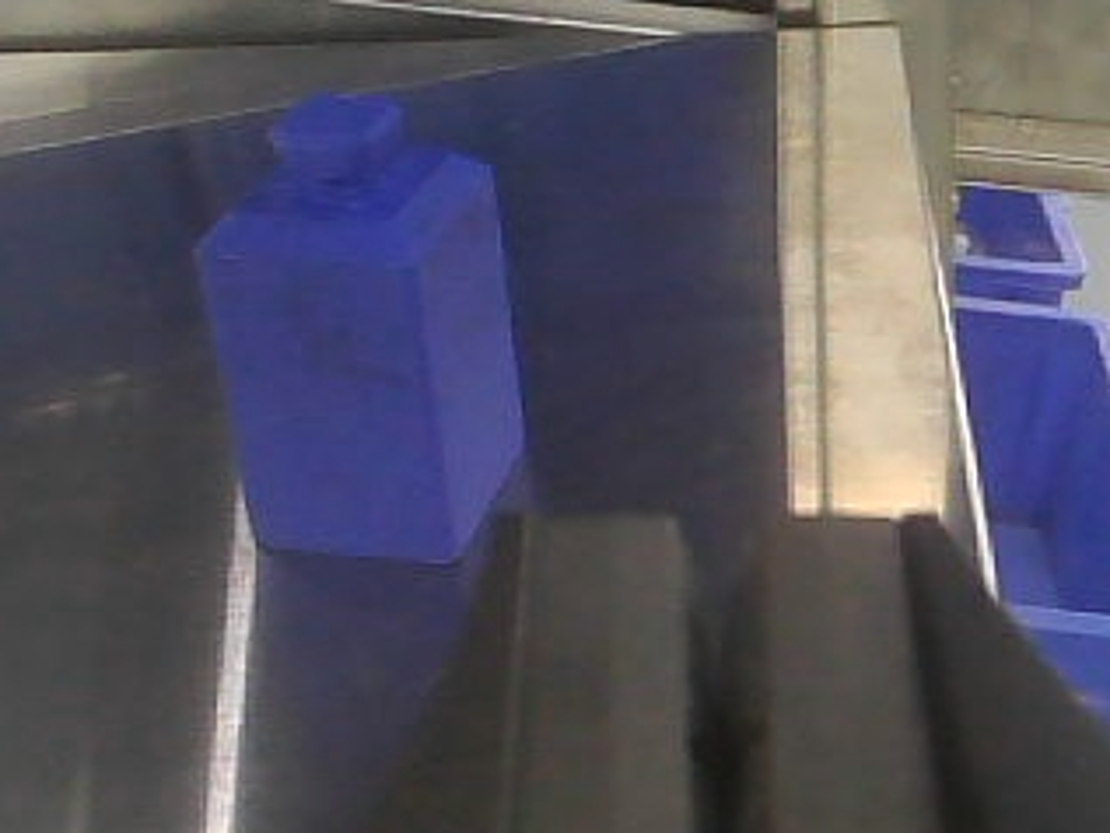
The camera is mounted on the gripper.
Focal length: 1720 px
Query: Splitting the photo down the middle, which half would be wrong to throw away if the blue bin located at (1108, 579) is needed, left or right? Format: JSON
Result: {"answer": "right"}
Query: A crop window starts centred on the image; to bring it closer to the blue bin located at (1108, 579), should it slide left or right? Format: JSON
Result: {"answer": "right"}
